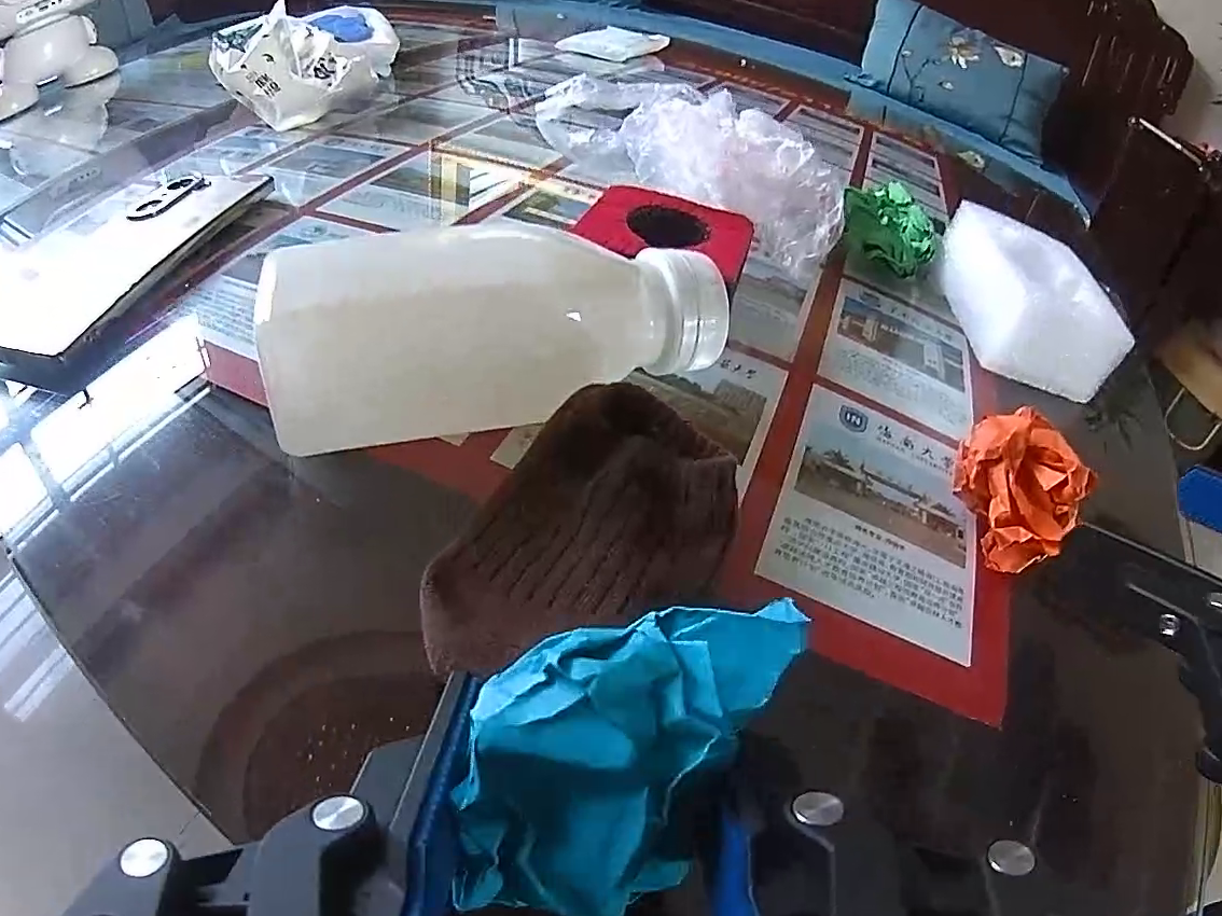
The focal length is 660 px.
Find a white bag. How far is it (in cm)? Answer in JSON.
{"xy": [300, 64], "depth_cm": 35.4}
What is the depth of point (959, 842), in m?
0.133
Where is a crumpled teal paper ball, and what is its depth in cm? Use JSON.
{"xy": [618, 753], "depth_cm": 8.3}
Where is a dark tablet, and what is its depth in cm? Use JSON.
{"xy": [133, 268], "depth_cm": 22.3}
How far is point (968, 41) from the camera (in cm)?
103.1
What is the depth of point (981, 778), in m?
0.144
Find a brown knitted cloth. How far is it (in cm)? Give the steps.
Pixel: (585, 527)
Edge pixels: (426, 569), (736, 465)
Size in pixels = √((736 − 426)² + (569 − 465)²) = 327 px
Actual size ≈ 8.0 cm
Distance from the camera = focal length × actual size / size in pixels = 660 × 8.0 / 327 = 16.1 cm
